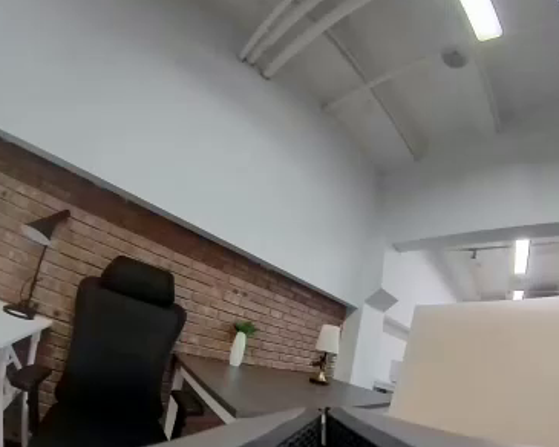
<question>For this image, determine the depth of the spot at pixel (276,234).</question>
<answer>around 1.62 m</answer>
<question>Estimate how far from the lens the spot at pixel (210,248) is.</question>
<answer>around 1.46 m</answer>
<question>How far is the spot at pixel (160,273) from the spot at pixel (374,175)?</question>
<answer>around 2.47 m</answer>
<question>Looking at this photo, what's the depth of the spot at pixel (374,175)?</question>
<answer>around 2.68 m</answer>
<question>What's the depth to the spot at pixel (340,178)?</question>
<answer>around 2.23 m</answer>
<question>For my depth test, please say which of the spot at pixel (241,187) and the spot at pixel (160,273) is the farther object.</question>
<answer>the spot at pixel (241,187)</answer>
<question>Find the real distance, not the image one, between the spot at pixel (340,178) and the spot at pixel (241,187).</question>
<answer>around 1.09 m</answer>
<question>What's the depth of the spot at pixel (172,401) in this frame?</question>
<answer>around 1.03 m</answer>
